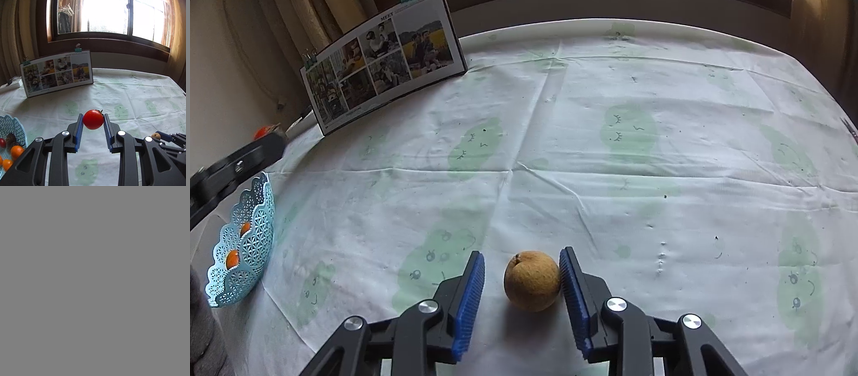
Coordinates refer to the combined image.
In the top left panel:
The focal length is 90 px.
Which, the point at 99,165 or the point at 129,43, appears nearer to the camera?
the point at 99,165

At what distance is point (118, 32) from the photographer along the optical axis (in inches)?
28.69

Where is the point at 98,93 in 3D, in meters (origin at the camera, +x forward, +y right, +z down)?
(0.329, 0.019, 0.002)

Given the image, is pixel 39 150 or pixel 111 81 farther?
pixel 111 81

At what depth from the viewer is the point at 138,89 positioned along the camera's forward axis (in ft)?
1.165

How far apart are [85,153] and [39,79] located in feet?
0.985

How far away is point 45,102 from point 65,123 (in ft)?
0.403

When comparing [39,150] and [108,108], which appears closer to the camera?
[39,150]

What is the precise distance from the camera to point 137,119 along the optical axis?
0.235 metres

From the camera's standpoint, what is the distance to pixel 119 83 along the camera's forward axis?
0.385 meters

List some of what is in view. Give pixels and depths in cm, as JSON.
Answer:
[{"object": "tomato", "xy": [93, 121], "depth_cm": 10.2}]

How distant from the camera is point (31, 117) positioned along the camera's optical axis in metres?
0.227

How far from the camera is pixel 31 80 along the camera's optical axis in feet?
0.948

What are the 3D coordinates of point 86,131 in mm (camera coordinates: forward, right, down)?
(207, -17, 96)

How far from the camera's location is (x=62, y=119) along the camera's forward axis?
233 millimetres

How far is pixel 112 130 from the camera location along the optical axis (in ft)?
0.270

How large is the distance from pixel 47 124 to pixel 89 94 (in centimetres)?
17.5

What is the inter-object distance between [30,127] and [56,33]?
0.822 metres
